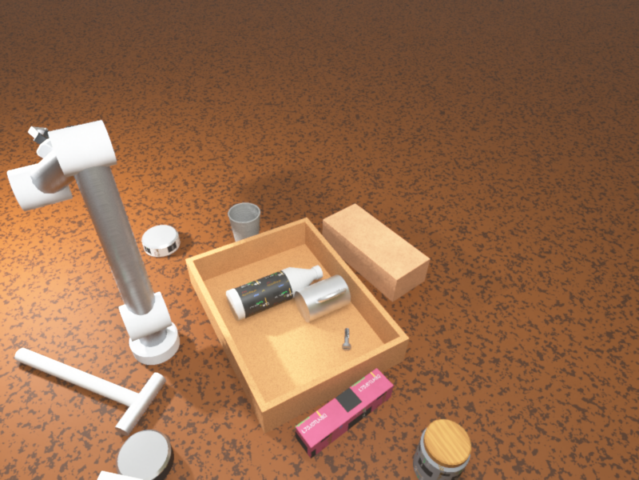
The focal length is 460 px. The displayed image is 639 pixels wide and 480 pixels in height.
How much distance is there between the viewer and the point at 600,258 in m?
1.15

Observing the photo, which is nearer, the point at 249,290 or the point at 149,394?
the point at 149,394

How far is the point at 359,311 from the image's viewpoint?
1.00 meters

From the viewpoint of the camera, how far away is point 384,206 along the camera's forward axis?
128.2cm

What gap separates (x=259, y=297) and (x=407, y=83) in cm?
127.7

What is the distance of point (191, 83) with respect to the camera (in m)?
1.83

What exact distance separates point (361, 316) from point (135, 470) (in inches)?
19.78

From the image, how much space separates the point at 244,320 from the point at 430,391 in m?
0.40

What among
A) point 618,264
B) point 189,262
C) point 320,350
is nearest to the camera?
point 320,350

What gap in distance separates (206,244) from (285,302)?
0.905 feet

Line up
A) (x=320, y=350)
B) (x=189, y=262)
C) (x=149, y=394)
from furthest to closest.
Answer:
(x=189, y=262), (x=320, y=350), (x=149, y=394)

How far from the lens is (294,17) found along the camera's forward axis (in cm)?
245.3

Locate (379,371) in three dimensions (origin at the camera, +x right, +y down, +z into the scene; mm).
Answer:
(109, 241, 851)

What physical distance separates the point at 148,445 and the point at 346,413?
0.33 m

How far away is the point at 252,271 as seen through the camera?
1084 mm

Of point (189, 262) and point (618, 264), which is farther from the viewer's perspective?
point (618, 264)

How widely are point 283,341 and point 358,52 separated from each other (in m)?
1.59

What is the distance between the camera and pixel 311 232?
1.09 metres

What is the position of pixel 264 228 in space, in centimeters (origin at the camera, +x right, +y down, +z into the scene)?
(-14.2, -3.0, 120.2)

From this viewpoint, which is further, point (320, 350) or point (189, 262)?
point (189, 262)

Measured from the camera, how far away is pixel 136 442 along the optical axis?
75.4 cm

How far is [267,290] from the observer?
962 mm

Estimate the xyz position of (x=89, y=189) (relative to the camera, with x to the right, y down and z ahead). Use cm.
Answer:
(-35.2, -7.7, 71.0)
